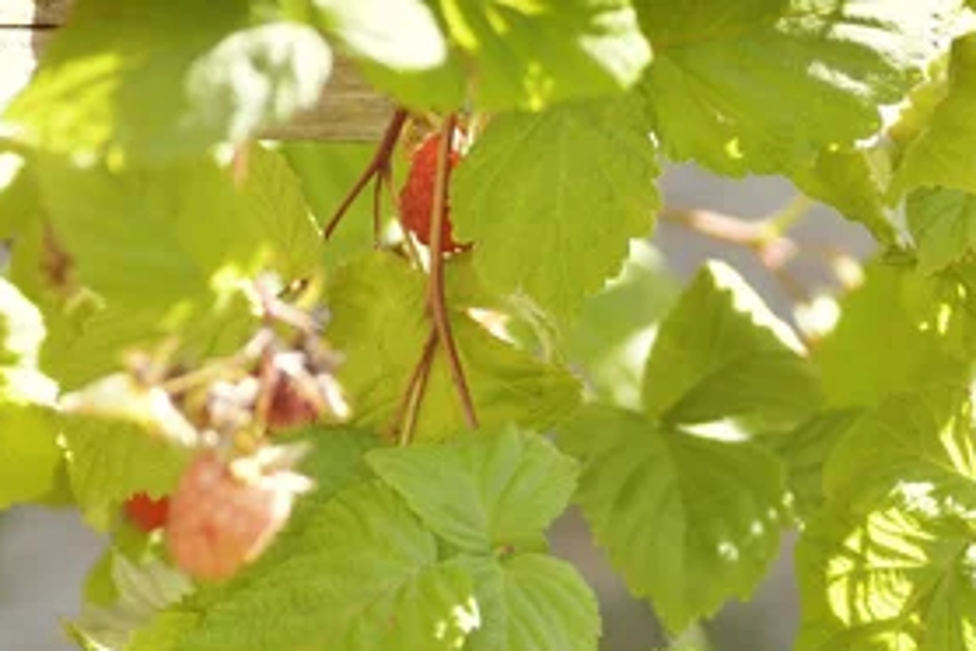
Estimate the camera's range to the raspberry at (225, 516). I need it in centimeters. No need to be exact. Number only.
43
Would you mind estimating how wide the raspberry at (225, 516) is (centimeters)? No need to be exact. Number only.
2
